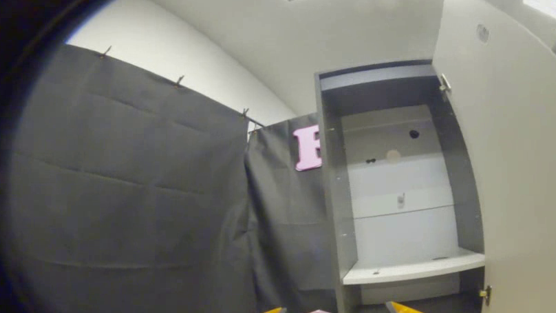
From where the picture was taken, the spot at x=426, y=66 is about 21 inches away.
When the spot at x=487, y=217 and the spot at x=513, y=245 are compared by camera distance, the farther is the spot at x=487, y=217.
The camera's distance to the spot at x=324, y=292 comes out to 36 inches.
Along the camera's viewing axis, the spot at x=217, y=166 is 49 inches out.
Measured in 3D, the distance from the spot at x=382, y=120 to the spot at x=487, y=217 is 24 inches.
Relative to the camera, the spot at x=382, y=120 sits at a depth of 32 inches.
